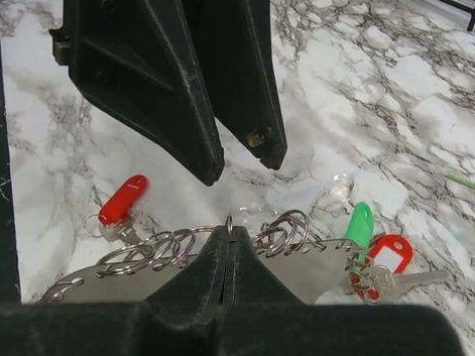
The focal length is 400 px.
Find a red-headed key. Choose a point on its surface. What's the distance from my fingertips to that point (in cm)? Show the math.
Where the fingertips would meet: pixel (230, 237), depth ≈ 14.9 cm
Red-headed key: pixel (115, 212), depth ≈ 29.7 cm
Ahead = object depth − fingertip depth = 29.7 − 14.9 = 14.8 cm
Right of the fingertips ≈ -9.2 cm
Down from the fingertips ≈ 0.1 cm
Distance = √(ahead² + right² + down²) = √(14.8² + (-9.2)² + 0.1²) = 17.4 cm
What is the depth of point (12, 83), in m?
0.435
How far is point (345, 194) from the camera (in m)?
0.285
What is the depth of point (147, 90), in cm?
15.7
